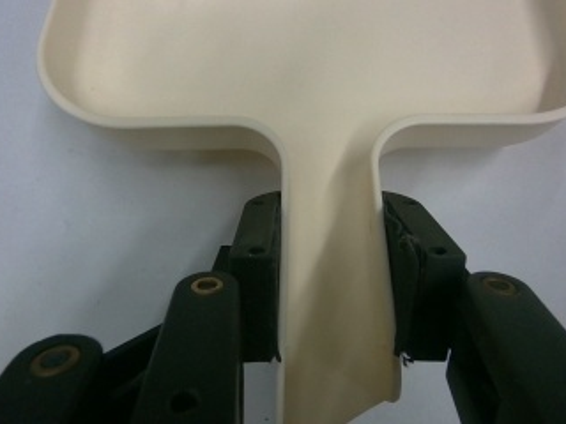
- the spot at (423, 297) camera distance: 3 in.
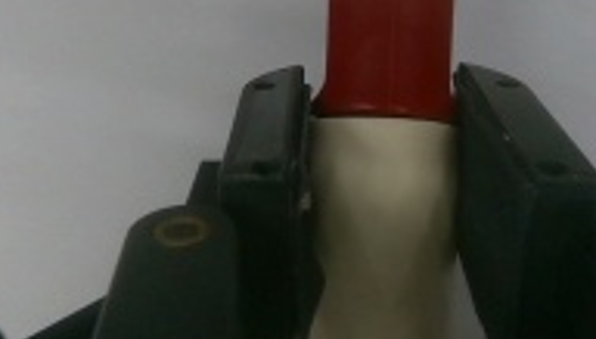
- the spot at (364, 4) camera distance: 4 in.
